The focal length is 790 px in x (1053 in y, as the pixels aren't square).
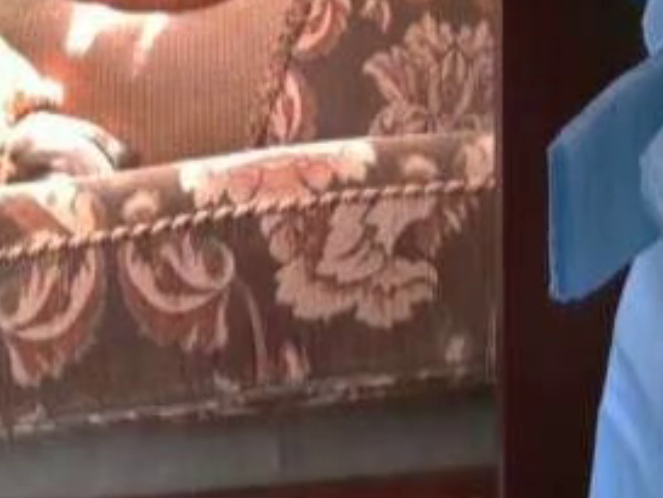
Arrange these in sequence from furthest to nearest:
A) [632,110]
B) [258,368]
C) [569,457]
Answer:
[258,368] → [569,457] → [632,110]

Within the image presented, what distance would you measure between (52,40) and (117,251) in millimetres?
976

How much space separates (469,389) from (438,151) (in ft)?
0.743

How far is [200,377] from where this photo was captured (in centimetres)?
88.5

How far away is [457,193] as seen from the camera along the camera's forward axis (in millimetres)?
918

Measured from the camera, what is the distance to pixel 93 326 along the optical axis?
882 mm

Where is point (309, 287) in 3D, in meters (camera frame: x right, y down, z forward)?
(-0.026, 0.034, 0.895)

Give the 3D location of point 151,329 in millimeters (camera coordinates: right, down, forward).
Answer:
(-205, 69, 884)

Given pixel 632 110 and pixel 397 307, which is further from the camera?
pixel 397 307

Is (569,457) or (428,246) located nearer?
(569,457)

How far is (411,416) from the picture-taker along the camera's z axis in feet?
3.276

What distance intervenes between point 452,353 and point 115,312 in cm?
38.5

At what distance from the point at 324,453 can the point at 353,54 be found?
66.9 centimetres

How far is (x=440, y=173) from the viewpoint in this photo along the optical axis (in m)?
0.931

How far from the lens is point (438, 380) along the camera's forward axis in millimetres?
907

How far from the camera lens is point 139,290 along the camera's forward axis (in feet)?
2.907

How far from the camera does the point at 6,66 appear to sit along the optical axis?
4.967 ft

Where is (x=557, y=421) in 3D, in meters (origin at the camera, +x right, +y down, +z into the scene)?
(0.173, 0.101, 0.616)

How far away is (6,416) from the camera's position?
0.882 m

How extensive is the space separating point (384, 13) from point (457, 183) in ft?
2.104

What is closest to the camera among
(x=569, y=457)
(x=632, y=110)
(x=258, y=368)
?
(x=632, y=110)

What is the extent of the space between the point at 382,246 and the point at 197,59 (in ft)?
3.077
